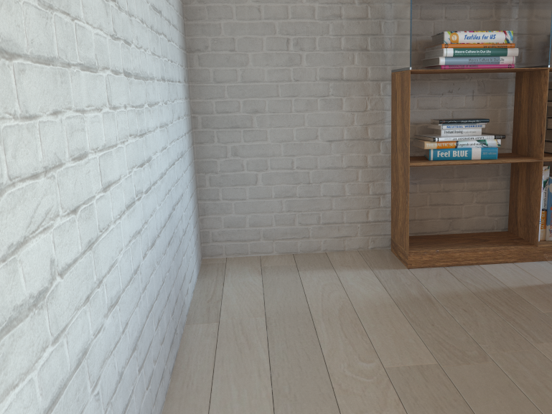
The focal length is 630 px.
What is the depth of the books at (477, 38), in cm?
300.2
